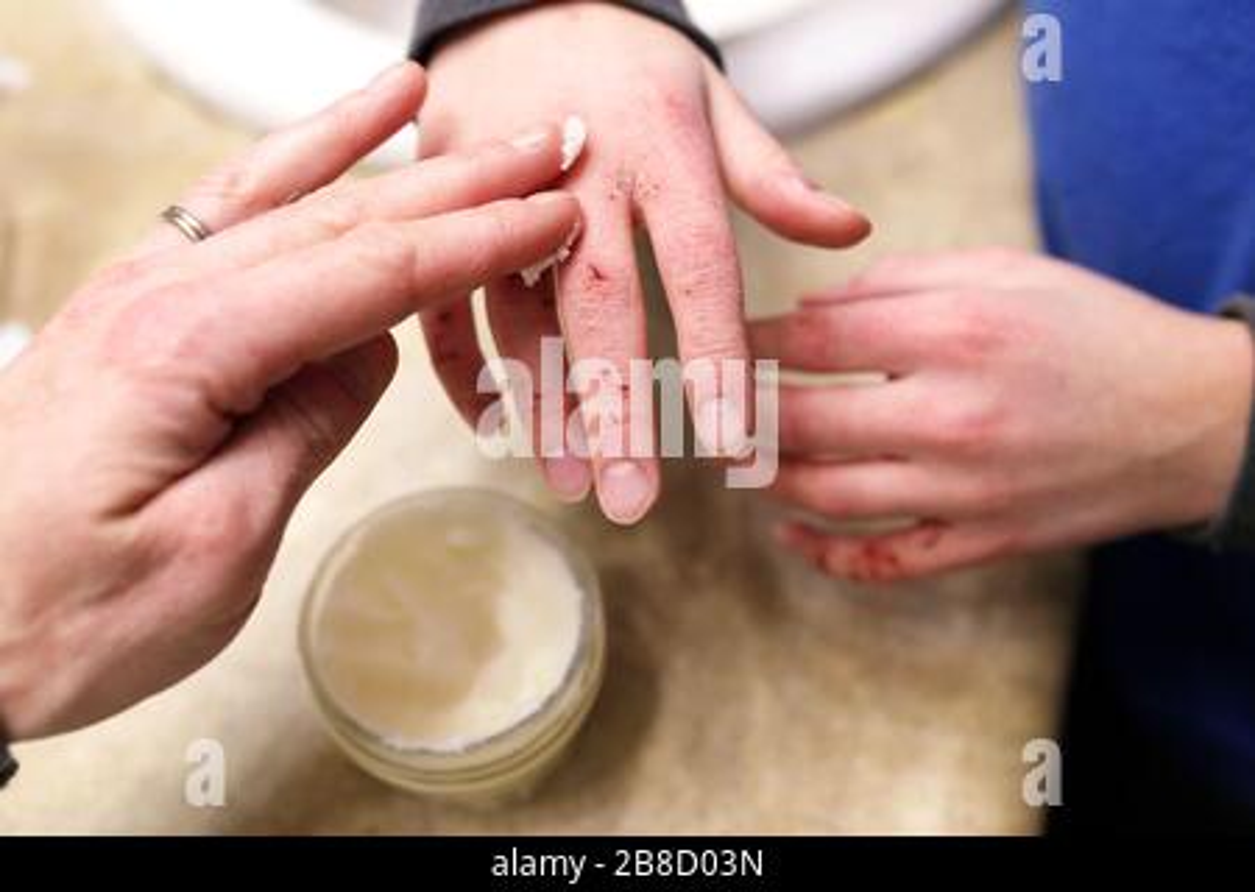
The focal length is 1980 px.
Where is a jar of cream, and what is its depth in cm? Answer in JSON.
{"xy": [455, 645], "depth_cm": 45.8}
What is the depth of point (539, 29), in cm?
48.3
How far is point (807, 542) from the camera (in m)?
0.484
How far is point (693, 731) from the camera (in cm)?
46.8
